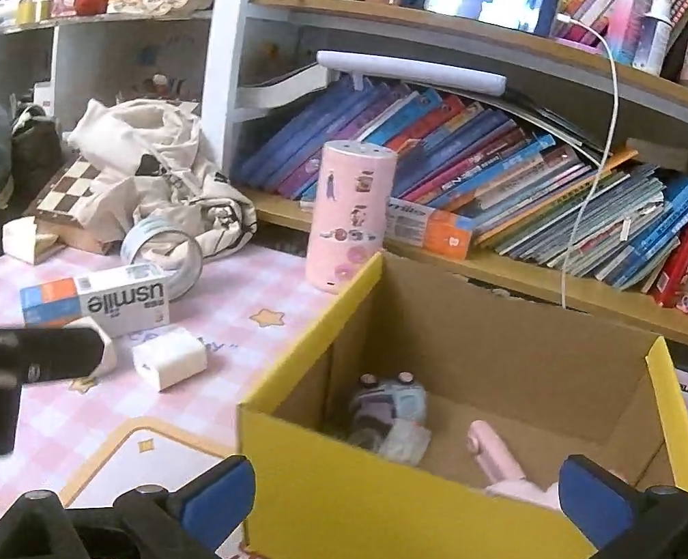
[request] Quick check: how far is the spot at pixel <305, 316> from the spot at pixel <121, 210> in cm?
[reply] 27.4
[request] Quick check: how far is the spot at pixel <177, 165> from the spot at pixel <275, 446> in cm?
[reply] 49.4
[request] Quick check: how far is the spot at pixel <26, 351> from the spot at pixel <597, 153> in cm?
[reply] 66.2
[request] How far off is the spot at pixel <121, 210> from whoever took this picture in cm?
[reply] 59.3
[request] How far off is the spot at pixel <305, 316> from whoever took this picture in cm?
[reply] 54.7
[request] Camera-to-spot at pixel <26, 351> range in cm?
[reply] 13.2
